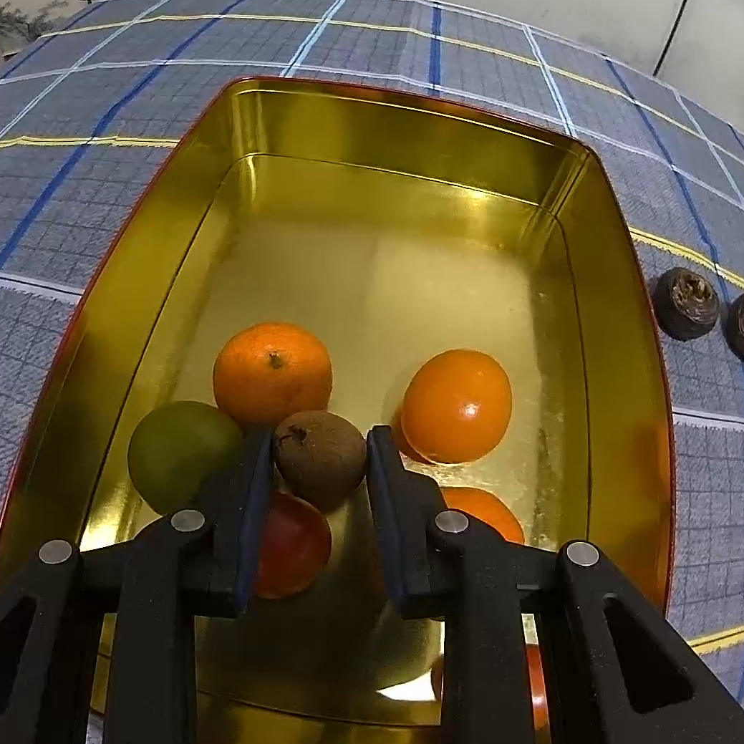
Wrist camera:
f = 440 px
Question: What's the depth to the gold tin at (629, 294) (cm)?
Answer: about 13.1 cm

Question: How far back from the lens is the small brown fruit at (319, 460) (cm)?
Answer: about 10.7 cm

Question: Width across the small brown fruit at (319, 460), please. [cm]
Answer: about 2.6 cm

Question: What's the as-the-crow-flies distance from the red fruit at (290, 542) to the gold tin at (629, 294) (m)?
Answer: about 0.141 m

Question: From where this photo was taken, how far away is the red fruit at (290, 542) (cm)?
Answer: about 10.4 cm

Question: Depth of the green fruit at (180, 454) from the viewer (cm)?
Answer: about 11.0 cm

